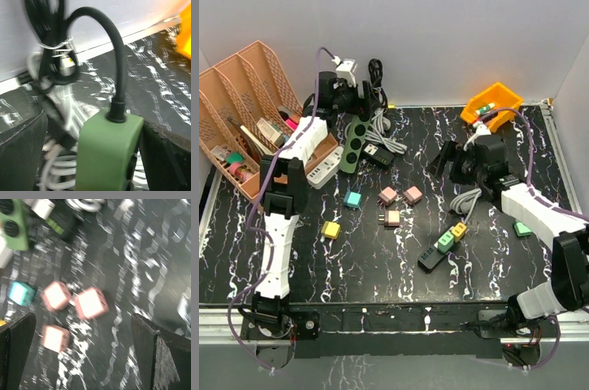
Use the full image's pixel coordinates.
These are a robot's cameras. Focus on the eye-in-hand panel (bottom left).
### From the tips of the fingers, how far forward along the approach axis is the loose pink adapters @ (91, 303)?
Close to 8.4 centimeters.

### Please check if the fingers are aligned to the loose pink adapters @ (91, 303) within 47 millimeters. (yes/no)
no

